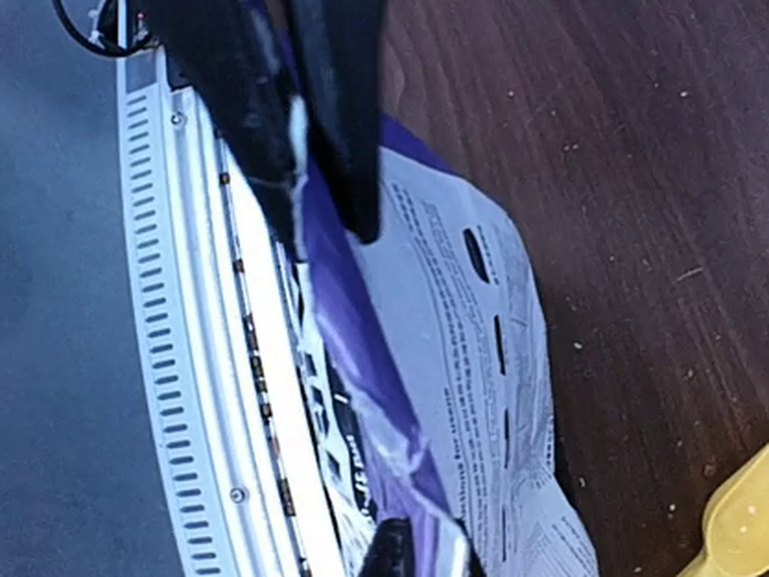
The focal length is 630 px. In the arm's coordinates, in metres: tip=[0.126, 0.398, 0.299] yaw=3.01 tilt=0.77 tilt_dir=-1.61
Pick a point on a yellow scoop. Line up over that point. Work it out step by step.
Yellow scoop: pixel (766, 507)
Going straight down, the gripper lands at: (463, 461)
Offset right in the picture ~ 0.175 m
Offset up in the picture ~ -0.042 m
Picture right, in the arm's axes = (cos(yaw), sin(yaw)) = (cos(3.01), sin(3.01)) = (-0.991, 0.131)
Picture up, in the arm's axes = (-sin(yaw), cos(yaw)) = (-0.131, -0.991)
Move = offset right * picture right + offset up * picture up = 0.175 * (-0.991, 0.131) + (-0.042) * (-0.131, -0.991) = (-0.168, 0.065) m
New position = tip + move = (0.126, 0.398) + (-0.168, 0.065) = (-0.042, 0.463) m
Distance to move = sqrt((-0.168)**2 + 0.065**2) = 0.180 m
Lined up to begin with (within 0.02 m)? 0.180 >= 0.02, so no
